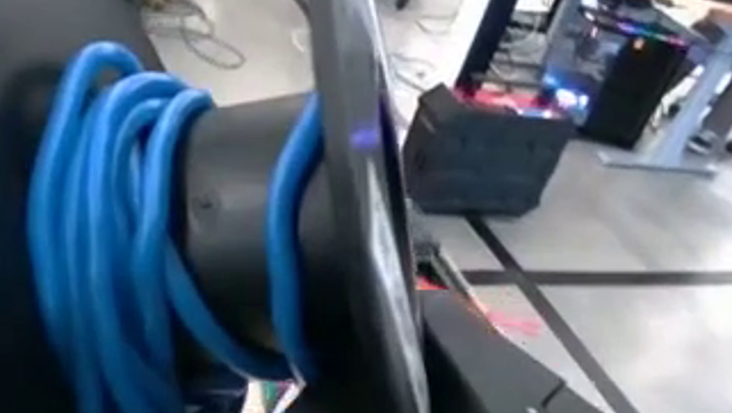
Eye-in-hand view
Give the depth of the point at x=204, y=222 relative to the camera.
approximately 10.1 cm
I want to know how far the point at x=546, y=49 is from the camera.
approximately 343.6 cm
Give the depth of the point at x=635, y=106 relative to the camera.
approximately 322.5 cm
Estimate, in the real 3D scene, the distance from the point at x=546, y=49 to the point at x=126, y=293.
approximately 352.8 cm
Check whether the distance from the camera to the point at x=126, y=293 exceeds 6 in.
no
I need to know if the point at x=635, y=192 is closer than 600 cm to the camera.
yes
